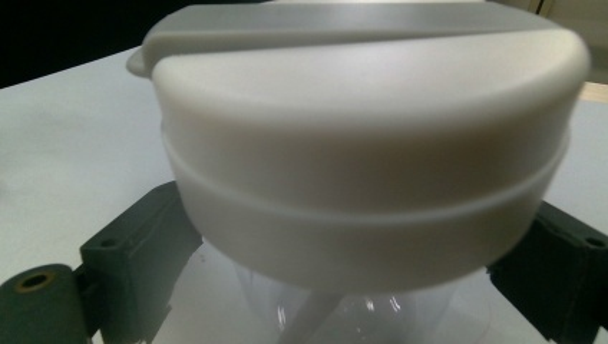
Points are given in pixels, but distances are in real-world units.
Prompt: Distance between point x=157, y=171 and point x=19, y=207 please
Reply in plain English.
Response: 8.4cm or so.

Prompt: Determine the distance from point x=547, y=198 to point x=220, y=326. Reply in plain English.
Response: About 19.1cm apart.

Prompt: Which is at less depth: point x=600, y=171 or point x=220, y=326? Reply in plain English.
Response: Point x=220, y=326 is closer to the camera.

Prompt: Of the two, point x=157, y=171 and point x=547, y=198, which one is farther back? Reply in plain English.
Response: Point x=157, y=171 is the farther one.

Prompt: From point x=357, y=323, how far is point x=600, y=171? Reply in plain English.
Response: Best guess: 19.0cm.

